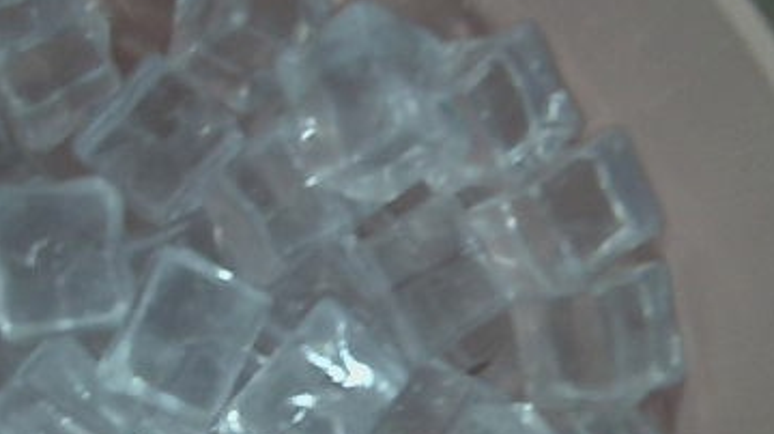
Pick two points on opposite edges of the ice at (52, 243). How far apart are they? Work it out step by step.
Physical span ~ 2.5 cm
Edges: (44, 183), (65, 332)
Apparent span = sqrt((65 - 44)**2 + (332 - 183)**2) = 150 px
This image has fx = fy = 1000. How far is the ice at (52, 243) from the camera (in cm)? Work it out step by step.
Depth = focal length * physical span / apparent span = 1000 * 2.5 / 150 = 16.7 cm
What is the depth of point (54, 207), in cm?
16.3
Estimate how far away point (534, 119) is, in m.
0.16
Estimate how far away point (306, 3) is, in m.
0.16
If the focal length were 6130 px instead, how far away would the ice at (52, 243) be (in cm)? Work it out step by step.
Depth = focal length * physical span / apparent span = 6130 * 2.5 / 150 = 102.2 cm
